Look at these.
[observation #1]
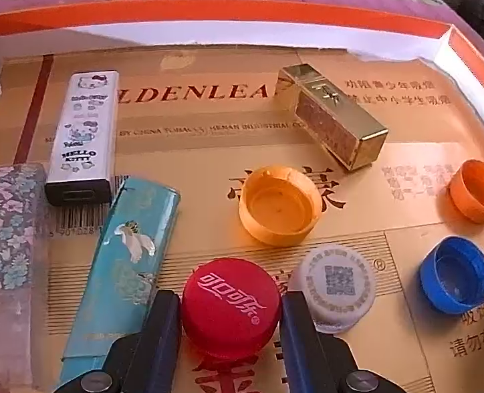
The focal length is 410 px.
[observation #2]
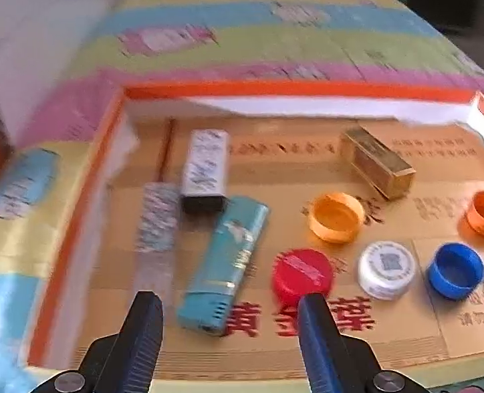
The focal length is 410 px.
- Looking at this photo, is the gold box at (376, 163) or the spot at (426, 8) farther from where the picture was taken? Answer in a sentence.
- My answer is the spot at (426, 8).
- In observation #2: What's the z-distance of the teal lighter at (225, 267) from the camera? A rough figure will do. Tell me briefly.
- Looks like 20 cm.
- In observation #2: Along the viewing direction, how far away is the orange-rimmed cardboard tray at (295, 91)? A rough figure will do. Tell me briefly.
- About 31 cm from the camera.
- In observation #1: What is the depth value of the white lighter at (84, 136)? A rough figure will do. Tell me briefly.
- Roughly 16 cm.
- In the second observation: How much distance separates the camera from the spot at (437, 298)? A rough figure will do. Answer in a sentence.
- The spot at (437, 298) sits about 20 cm away.
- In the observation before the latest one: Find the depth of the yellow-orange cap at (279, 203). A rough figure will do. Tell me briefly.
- Roughly 16 cm from the viewpoint.
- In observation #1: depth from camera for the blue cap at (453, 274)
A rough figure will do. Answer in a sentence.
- I'd say 15 cm.
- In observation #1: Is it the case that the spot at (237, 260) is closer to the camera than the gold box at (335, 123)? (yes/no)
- yes
